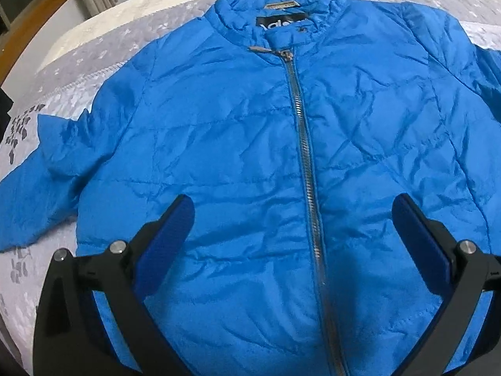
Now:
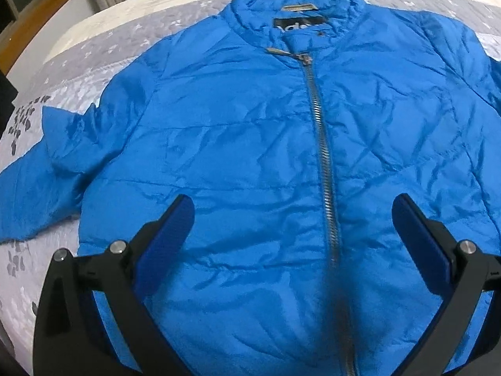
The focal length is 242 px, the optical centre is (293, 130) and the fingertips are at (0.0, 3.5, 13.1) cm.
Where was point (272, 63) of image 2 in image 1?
[255, 61]
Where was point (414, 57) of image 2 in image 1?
[396, 48]
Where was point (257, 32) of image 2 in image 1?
[240, 32]
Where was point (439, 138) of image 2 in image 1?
[421, 127]
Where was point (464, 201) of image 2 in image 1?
[448, 189]
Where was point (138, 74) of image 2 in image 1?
[127, 78]
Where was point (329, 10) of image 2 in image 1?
[311, 6]
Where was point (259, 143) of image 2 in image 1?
[242, 139]
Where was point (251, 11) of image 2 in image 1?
[235, 11]
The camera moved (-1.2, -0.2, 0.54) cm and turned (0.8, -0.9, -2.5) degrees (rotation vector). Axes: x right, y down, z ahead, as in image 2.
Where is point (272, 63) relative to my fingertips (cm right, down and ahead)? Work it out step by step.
Match in image 1: (255, 61)
Lens distortion: too large to triangulate
Depth ≈ 24.3 cm
Right of the camera ≈ -2.2 cm
Down from the camera ≈ -7.0 cm
From the fingertips = (right, down, depth) - fingertips = (-2.2, -7.0, 24.3) - (0.0, 3.5, 13.1) = (-2.2, -10.5, 11.2) cm
Between the fingers? no
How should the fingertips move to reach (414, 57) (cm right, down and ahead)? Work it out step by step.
Match in image 1: (396, 48)
Lens distortion: too large to triangulate
Depth ≈ 23.4 cm
Right of the camera ≈ 13.3 cm
Down from the camera ≈ -8.1 cm
From the fingertips = (right, down, depth) - fingertips = (13.3, -8.1, 23.4) - (0.0, 3.5, 13.1) = (13.3, -11.6, 10.3) cm
Between the fingers? no
